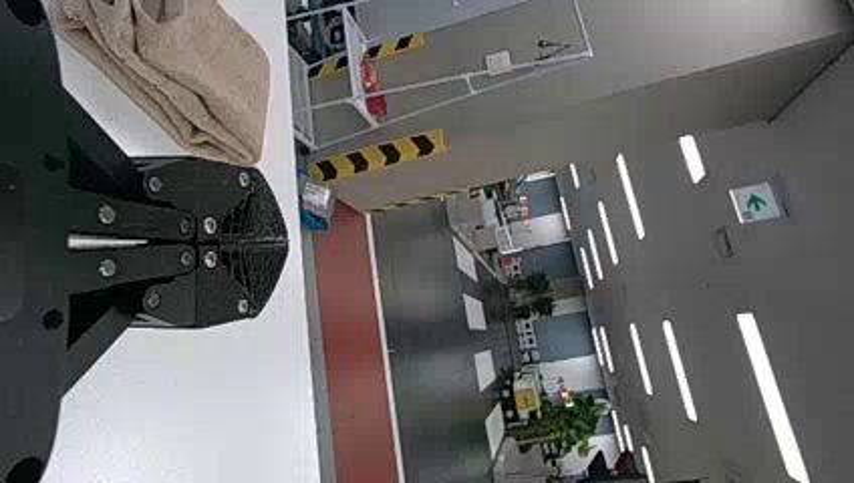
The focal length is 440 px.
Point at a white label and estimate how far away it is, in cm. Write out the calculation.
Position in the image: (754, 200)
Edges: (751, 185), (760, 220)
Span in the image = sqrt((760 - 751)^2 + (220 - 185)^2) = 36 px
Physical span: about 22.8 cm
Depth = focal length * physical span / span in the image = 440 * 22.8 / 36 = 278.7 cm
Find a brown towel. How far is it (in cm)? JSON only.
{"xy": [170, 47], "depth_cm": 37.6}
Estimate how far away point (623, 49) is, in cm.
215.2
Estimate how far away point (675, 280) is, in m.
5.186
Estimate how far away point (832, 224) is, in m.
2.372
